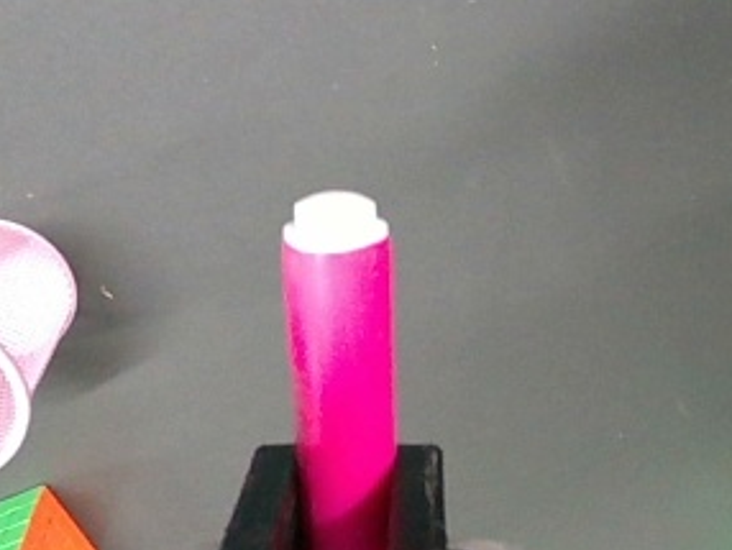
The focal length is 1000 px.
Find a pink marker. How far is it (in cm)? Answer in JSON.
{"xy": [339, 251], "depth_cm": 13.3}
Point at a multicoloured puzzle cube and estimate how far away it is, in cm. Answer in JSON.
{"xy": [21, 538], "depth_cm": 51.6}
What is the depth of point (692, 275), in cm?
52.2
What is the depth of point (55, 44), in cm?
45.6
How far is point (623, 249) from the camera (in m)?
0.513
